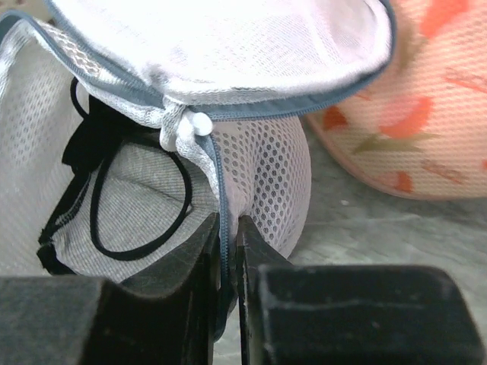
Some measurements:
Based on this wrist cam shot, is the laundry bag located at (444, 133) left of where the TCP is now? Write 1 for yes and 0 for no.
0
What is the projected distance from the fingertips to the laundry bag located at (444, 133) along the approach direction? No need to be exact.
5 cm or so.
